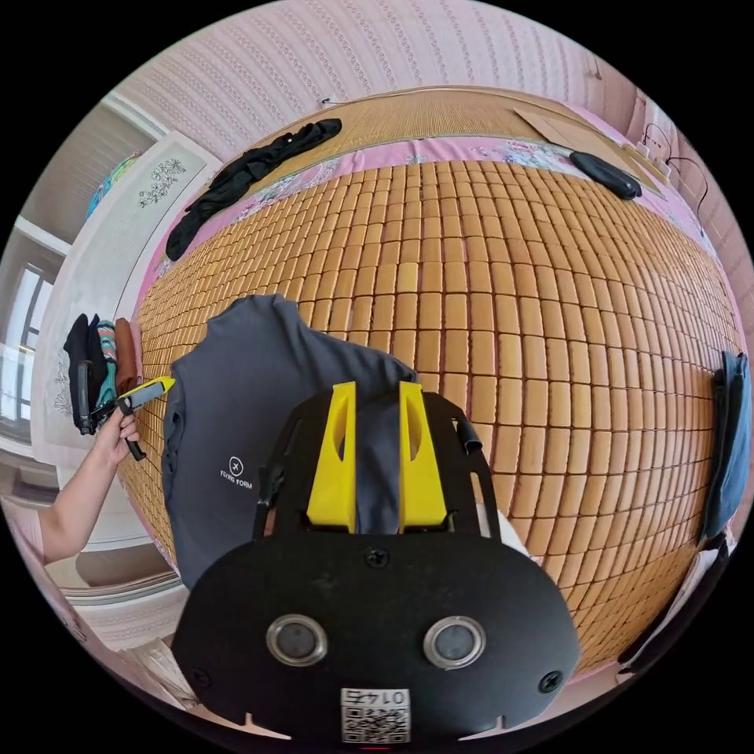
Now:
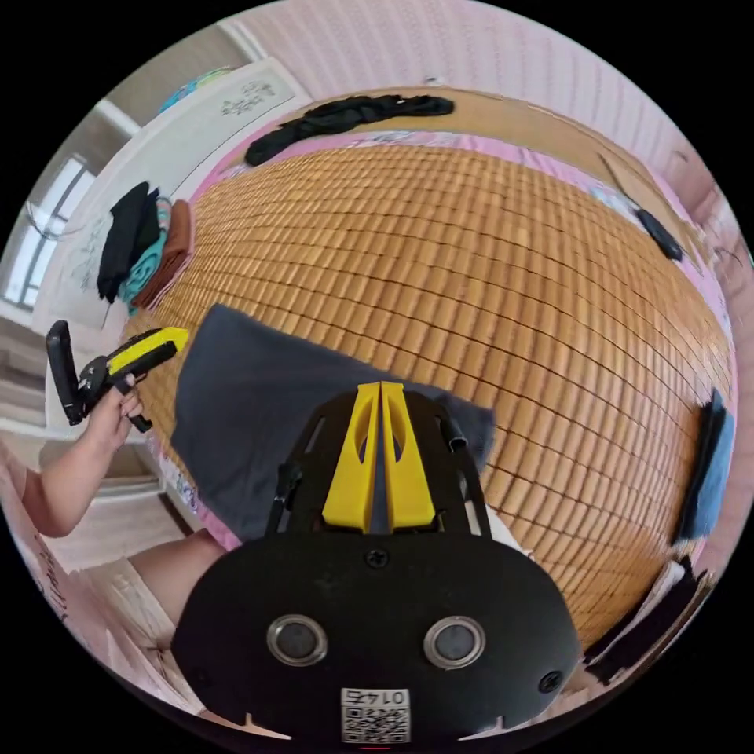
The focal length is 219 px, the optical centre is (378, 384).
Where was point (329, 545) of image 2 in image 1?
on the gripper
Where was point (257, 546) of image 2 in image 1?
on the gripper
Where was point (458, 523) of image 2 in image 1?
on the gripper
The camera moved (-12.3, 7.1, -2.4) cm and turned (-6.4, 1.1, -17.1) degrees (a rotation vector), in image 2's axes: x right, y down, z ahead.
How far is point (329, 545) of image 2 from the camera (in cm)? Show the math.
In image 1: it moves with the camera, so can't triangulate
Depth by eye ≈ 4.5 cm
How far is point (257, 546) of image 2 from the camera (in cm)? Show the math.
In image 1: it moves with the camera, so can't triangulate
Depth by eye ≈ 4.3 cm
